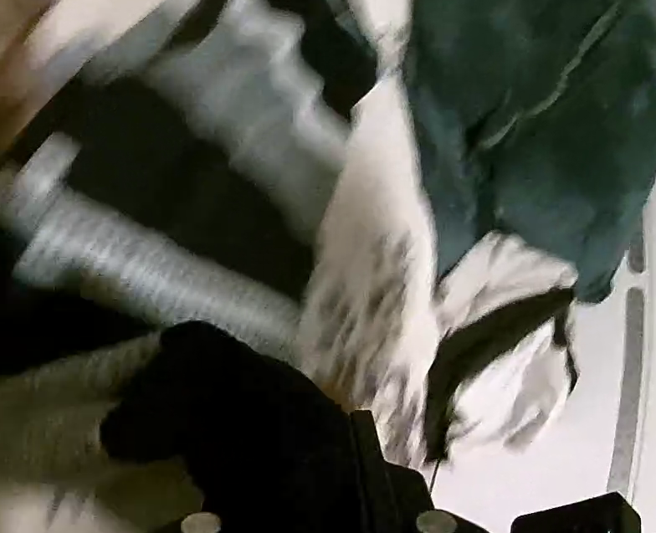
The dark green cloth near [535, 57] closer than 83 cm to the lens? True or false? True
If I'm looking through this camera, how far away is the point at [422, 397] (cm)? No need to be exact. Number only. 67
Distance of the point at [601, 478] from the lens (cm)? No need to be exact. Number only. 75
